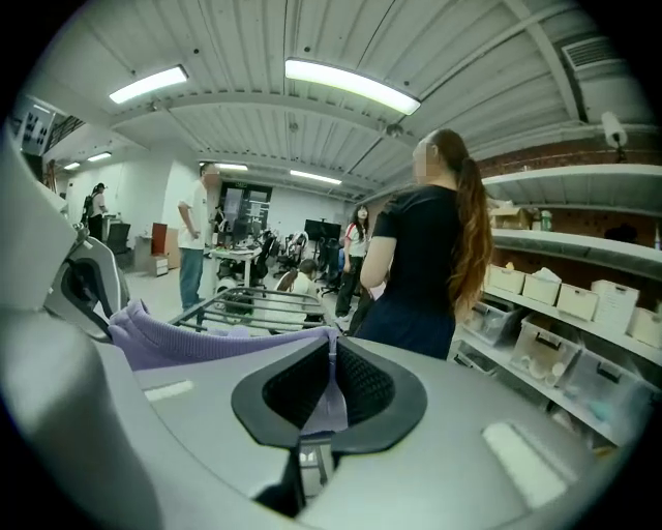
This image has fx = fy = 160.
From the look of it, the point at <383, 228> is 0.44 m from the camera.
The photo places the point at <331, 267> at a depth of 2.99 m.
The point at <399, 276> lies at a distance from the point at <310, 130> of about 2.82 m.
